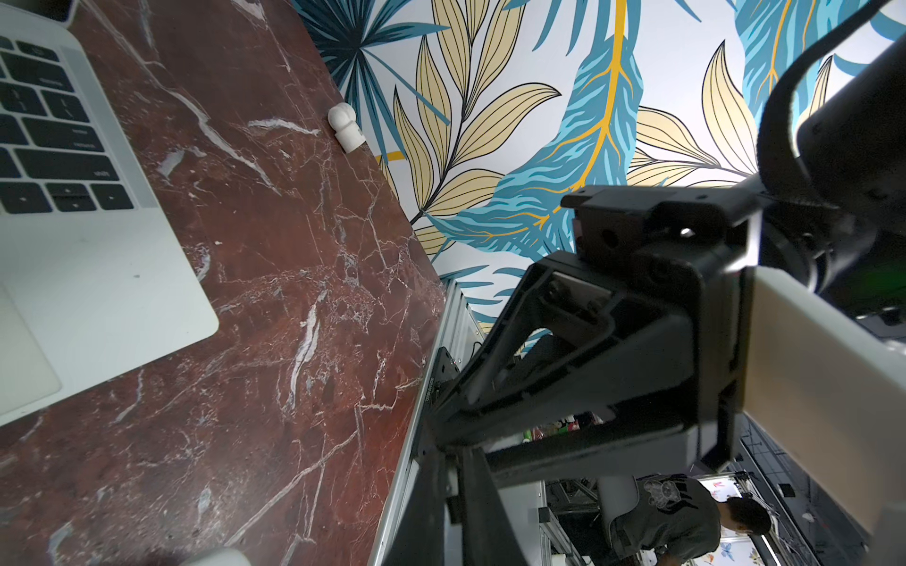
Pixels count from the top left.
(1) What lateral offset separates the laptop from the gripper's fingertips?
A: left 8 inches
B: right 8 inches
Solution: A
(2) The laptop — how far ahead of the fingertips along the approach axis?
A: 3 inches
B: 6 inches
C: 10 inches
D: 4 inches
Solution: D
